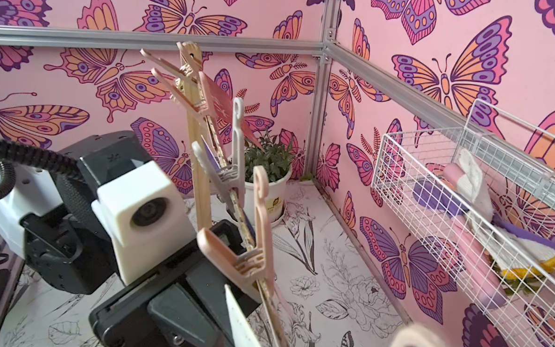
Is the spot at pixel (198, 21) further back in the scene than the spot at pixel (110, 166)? Yep.
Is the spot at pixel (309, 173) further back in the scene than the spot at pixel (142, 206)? Yep.
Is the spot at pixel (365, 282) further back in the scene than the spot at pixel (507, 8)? Yep.
